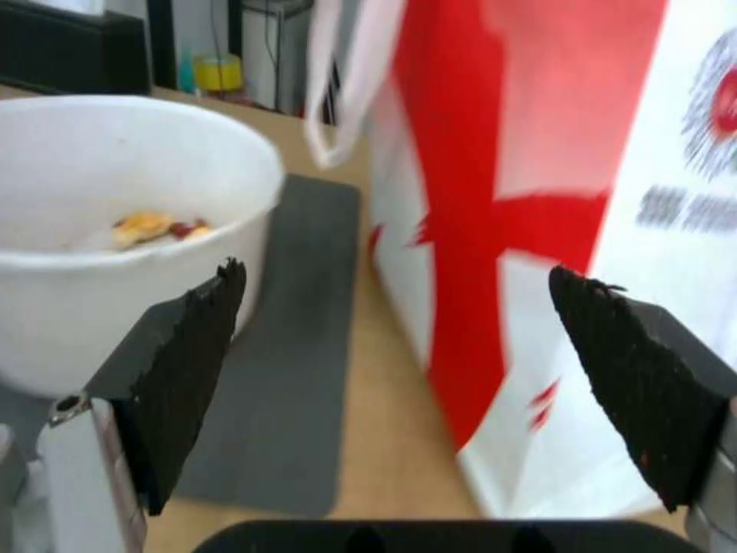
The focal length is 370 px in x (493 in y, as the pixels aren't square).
Q: How far back from the lens is point <448, 352>? A rough figure will do.
A: approximately 248 mm
Q: Give me the depth of point <603, 70>. A rough figure will do.
A: approximately 143 mm
Q: Check whether the distance from the camera to point <293, 322> is below 200 mm.
A: no
